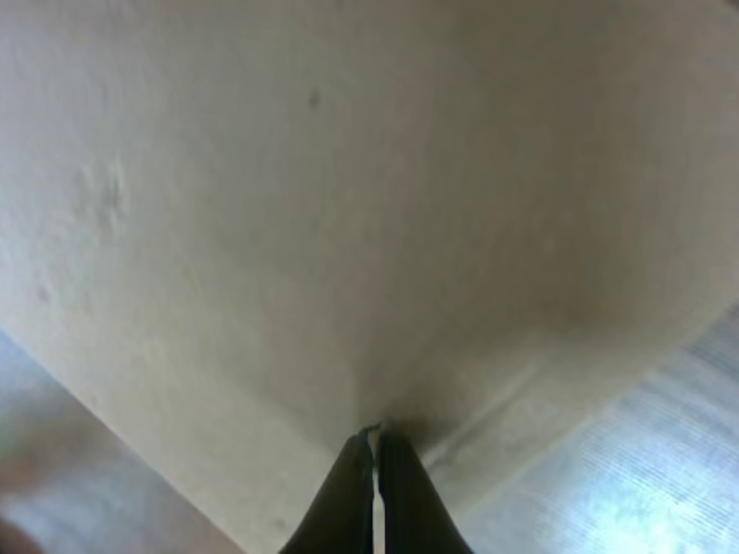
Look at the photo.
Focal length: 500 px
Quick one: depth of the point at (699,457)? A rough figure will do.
18 cm
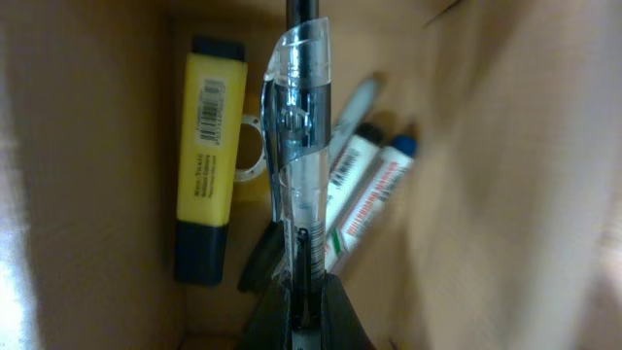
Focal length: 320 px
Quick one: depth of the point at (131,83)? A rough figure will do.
13 cm
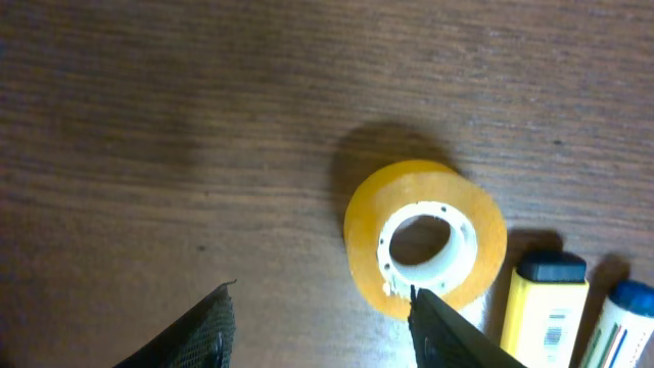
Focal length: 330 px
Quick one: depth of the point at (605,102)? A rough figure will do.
12 cm
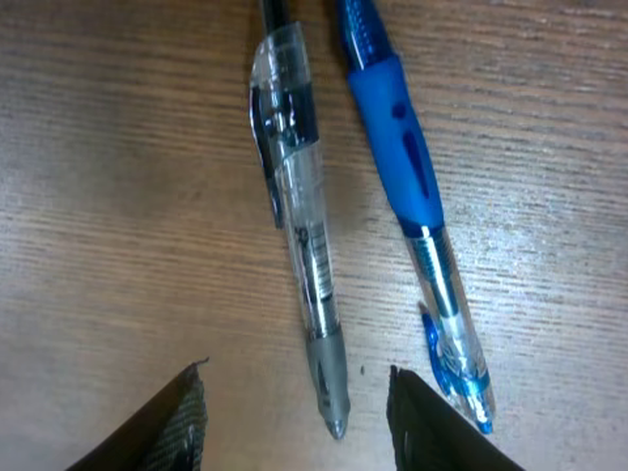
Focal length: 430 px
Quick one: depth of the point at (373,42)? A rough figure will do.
8 cm
